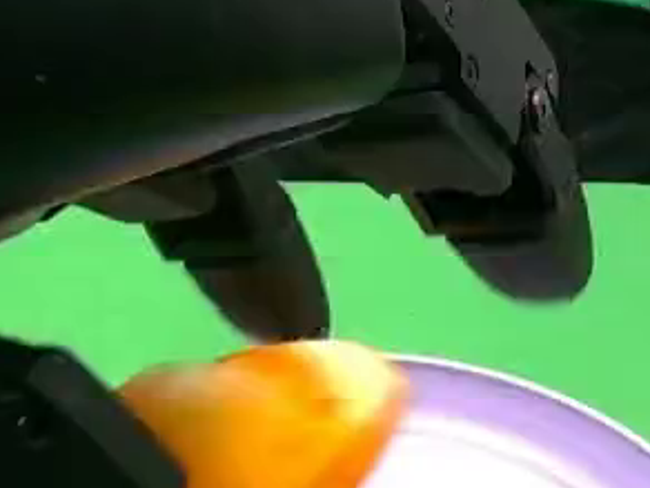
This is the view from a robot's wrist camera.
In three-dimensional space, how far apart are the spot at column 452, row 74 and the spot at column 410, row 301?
The segment joining the spot at column 452, row 74 and the spot at column 410, row 301 has a length of 9.7 inches.
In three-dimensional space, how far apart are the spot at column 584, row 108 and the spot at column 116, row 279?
The segment joining the spot at column 584, row 108 and the spot at column 116, row 279 has a length of 22.0 inches.
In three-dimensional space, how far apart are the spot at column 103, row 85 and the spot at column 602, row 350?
The segment joining the spot at column 103, row 85 and the spot at column 602, row 350 has a length of 11.8 inches.
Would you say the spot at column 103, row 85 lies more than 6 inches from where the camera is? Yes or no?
no
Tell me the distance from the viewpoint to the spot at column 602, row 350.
In camera coordinates, the spot at column 602, row 350 has a depth of 13.2 inches.
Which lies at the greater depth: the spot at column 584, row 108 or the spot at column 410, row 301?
Comparing the spot at column 584, row 108 with the spot at column 410, row 301, the object at greater depth is the spot at column 584, row 108.
